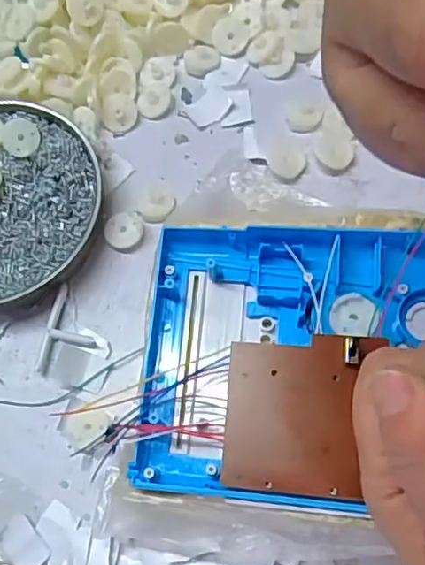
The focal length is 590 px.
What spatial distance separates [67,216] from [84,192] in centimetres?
1.8

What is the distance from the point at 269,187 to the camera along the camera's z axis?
35.6 cm

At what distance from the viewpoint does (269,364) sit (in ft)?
0.923

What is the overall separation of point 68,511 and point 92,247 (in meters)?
0.155

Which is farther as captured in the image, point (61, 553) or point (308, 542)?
point (61, 553)

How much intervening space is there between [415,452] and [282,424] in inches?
4.21

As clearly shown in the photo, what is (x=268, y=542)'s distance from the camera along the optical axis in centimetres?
26.3

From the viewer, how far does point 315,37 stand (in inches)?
15.67

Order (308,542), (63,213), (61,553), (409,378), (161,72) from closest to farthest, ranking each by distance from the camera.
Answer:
1. (409,378)
2. (308,542)
3. (61,553)
4. (63,213)
5. (161,72)

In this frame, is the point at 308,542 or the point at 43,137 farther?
the point at 43,137

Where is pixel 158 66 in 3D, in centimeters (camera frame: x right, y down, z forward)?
(-3.6, -14.2, 40.5)

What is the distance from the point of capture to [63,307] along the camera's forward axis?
0.346 m

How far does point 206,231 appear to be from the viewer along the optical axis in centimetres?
30.5

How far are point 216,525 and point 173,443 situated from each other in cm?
4.3

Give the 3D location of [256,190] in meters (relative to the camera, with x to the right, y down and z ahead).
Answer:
(0.025, -0.053, 0.355)

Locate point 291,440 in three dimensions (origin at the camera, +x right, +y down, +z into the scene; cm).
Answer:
(3.6, 7.2, 26.8)

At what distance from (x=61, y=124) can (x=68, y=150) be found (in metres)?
0.019

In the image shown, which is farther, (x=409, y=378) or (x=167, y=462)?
(x=167, y=462)

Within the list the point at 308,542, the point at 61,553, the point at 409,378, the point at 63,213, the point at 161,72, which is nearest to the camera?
the point at 409,378

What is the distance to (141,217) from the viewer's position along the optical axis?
36.0cm

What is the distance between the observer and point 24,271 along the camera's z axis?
0.356 m

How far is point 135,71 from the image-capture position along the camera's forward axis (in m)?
0.402

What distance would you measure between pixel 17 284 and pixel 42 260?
0.068ft
